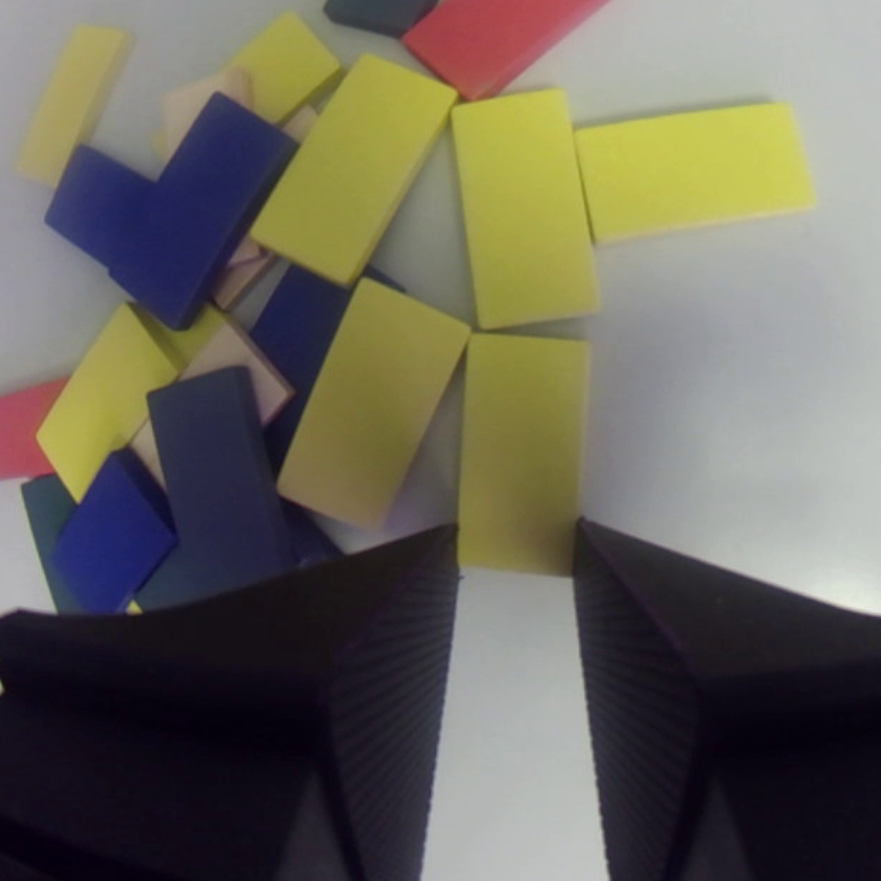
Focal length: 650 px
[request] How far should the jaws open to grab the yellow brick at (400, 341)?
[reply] 2.1 cm
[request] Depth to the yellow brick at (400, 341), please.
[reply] 10.9 cm
